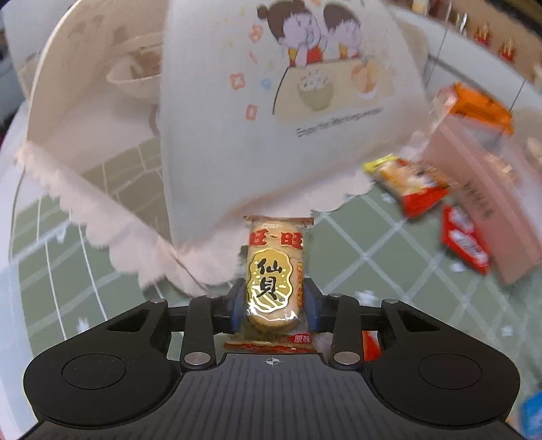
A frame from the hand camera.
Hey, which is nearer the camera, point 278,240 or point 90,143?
Point 278,240
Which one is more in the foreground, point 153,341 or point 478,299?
Point 153,341
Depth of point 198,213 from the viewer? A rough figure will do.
18 centimetres
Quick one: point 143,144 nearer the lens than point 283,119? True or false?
False
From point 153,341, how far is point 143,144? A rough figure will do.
25 centimetres
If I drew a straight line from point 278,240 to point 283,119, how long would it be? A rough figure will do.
10 centimetres
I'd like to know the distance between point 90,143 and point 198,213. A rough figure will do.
23 centimetres
